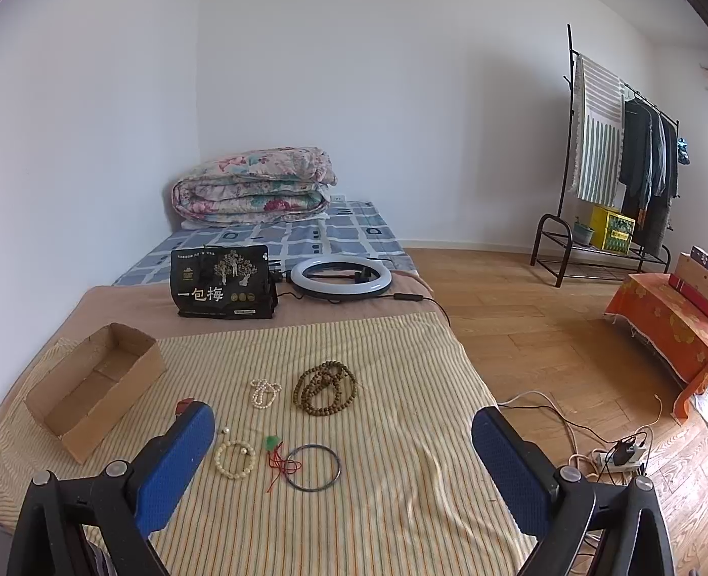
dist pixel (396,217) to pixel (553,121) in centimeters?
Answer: About 138.4 centimetres.
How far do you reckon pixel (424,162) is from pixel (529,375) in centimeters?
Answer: About 134.1 centimetres.
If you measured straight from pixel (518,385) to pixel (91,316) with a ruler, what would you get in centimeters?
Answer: About 129.7 centimetres.
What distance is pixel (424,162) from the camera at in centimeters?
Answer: About 174.7 centimetres.
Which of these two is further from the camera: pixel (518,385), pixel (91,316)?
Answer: Pixel (518,385).
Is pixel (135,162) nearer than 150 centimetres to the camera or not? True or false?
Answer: True.
